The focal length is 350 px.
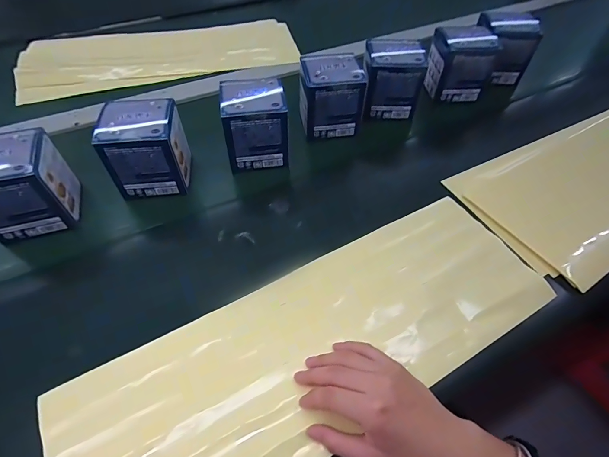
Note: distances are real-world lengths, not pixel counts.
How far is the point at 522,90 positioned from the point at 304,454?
1.26m

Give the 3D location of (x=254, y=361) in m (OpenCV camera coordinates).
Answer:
(-0.050, 0.134, 0.347)

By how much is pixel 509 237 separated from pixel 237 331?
0.33 m

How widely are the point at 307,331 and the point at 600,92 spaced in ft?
2.45

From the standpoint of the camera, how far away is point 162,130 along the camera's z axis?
386 mm

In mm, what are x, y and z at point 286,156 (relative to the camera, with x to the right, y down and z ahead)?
(-25, -100, 475)

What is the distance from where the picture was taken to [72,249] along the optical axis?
18.40 inches

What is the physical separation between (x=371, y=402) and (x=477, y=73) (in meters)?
0.53

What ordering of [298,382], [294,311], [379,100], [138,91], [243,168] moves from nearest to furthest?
[298,382]
[294,311]
[243,168]
[379,100]
[138,91]

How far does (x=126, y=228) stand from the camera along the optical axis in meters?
0.50

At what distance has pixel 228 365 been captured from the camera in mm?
342

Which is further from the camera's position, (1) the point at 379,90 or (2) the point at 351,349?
(1) the point at 379,90

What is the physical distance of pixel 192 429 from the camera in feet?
0.96

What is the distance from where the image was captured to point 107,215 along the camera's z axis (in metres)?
0.49

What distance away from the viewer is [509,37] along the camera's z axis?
1.902 ft

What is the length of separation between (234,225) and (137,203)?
14.3 cm

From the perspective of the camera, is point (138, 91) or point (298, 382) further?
point (138, 91)

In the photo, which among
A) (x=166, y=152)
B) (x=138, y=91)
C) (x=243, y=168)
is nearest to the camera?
(x=166, y=152)

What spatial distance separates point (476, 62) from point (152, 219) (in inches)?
21.54

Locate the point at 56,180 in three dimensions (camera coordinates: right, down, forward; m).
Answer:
(-0.277, -0.053, 0.385)

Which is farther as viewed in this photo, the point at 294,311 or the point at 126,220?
the point at 126,220

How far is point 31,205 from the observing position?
0.37 meters

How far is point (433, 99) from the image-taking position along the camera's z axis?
589mm
